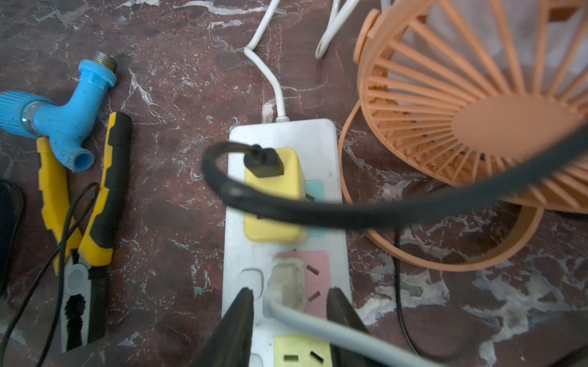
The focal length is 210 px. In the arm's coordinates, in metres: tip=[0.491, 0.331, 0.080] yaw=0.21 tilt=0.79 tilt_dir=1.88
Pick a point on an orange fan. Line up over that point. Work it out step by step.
Orange fan: pixel (477, 120)
Where the gripper would land: (290, 298)
Error right in the image ≈ 0.082 m
Error up in the image ≈ 0.067 m
Image right, in the arm's axes = (cos(yaw), sin(yaw)) = (cos(0.21), sin(0.21)) = (0.978, 0.208)
Image up, in the arm's axes = (-sin(yaw), cos(yaw)) = (-0.208, 0.978)
Move = error right × image right + error up × image up = 0.082 × (0.978, 0.208) + 0.067 × (-0.208, 0.978) = (0.066, 0.083) m
Goal = tip + move = (0.491, 0.331) + (0.066, 0.083) = (0.557, 0.414) m
Length of the move = √(0.066² + 0.083²) = 0.106 m
Lined up before moving (within 0.02 m)? 0.106 ≥ 0.02, so no
